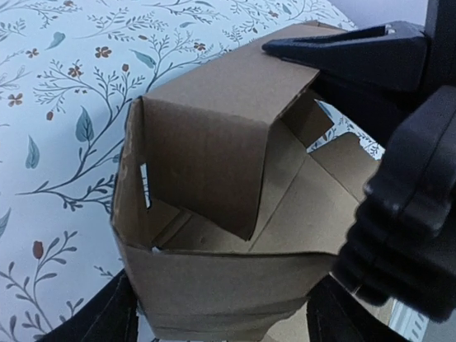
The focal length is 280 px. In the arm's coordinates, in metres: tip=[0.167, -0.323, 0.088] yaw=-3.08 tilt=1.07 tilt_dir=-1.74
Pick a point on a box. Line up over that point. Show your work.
Box: at (247, 220)
Going straight down, the gripper lands at: (223, 285)
Error right in the picture ≈ -0.002 m
Error up in the picture ≈ 0.018 m
Picture right, in the arm's axes = (cos(yaw), sin(yaw)) = (cos(-3.08), sin(-3.08)) = (-0.998, -0.062)
Picture up, in the arm's axes = (-sin(yaw), cos(yaw)) = (0.062, -0.998)
Move = error right × picture right + error up × picture up = -0.002 × (-0.998, -0.062) + 0.018 × (0.062, -0.998) = (0.003, -0.018) m
Target = tip + move = (0.167, -0.323) + (0.003, -0.018) = (0.170, -0.341) m
Distance to move = √(0.003² + (-0.018)²) = 0.018 m
Lined up already (within 0.02 m)? 0.018 < 0.02, so yes
